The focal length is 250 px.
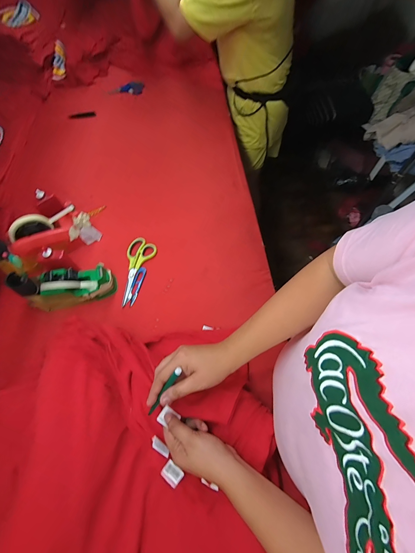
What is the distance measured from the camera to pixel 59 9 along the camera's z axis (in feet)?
3.227

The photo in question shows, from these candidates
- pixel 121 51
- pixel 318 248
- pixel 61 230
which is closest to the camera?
pixel 61 230

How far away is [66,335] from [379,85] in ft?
5.422

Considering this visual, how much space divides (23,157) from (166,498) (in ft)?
3.259

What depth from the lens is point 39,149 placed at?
847 millimetres

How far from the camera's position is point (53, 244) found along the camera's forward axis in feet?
2.076

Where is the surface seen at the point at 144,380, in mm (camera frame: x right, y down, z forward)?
(-117, 193, 469)

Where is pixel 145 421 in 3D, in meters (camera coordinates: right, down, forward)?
(-0.112, 0.263, 0.458)

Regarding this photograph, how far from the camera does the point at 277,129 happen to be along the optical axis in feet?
3.559

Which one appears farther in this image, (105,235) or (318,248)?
(318,248)

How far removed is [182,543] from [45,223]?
2.259ft

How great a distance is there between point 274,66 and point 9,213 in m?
0.997

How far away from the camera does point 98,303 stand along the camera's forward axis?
1.991 ft

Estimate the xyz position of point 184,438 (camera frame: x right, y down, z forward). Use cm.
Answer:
(-3.6, 25.5, 39.9)

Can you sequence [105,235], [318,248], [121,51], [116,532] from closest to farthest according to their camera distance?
[116,532]
[105,235]
[121,51]
[318,248]

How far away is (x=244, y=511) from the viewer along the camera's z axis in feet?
1.136

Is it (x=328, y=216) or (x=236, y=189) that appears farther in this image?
(x=328, y=216)

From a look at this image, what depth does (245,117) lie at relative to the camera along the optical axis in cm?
102.2

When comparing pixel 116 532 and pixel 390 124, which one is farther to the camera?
pixel 390 124

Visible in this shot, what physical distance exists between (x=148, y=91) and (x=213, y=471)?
1235mm

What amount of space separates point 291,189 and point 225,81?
96.3 centimetres

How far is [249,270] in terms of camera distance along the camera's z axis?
0.660 m

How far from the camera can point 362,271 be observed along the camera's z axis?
0.297m
